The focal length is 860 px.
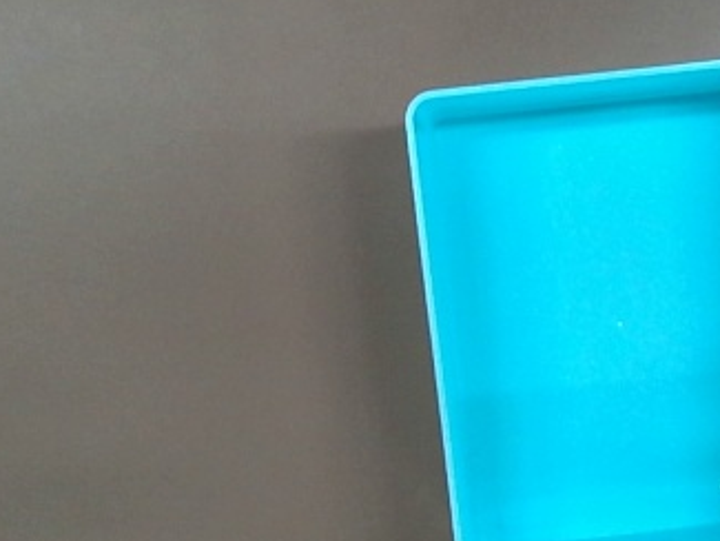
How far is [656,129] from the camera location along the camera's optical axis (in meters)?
0.543

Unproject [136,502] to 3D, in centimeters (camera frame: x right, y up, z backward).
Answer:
(-15.4, -16.1, -61.2)

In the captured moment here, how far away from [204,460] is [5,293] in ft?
0.562

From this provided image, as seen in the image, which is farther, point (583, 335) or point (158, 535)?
point (158, 535)

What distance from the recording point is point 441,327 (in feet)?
1.835

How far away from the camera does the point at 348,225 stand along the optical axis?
57.3cm

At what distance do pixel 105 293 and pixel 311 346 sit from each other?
0.460 feet

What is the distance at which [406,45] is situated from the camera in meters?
0.554

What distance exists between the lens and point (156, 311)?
23.35 inches

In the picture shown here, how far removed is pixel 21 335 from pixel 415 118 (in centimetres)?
31.7

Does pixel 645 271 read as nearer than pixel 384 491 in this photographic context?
Yes

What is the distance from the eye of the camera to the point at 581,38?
0.542 m

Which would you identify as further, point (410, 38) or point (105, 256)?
point (105, 256)

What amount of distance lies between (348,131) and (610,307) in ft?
0.683

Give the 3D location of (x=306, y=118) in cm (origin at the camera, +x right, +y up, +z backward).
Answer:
(-3.3, 9.7, -56.7)

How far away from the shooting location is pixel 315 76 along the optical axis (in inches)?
22.16

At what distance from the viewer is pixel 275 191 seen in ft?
1.886

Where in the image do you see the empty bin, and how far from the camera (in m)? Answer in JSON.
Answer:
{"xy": [636, 351], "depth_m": 0.564}
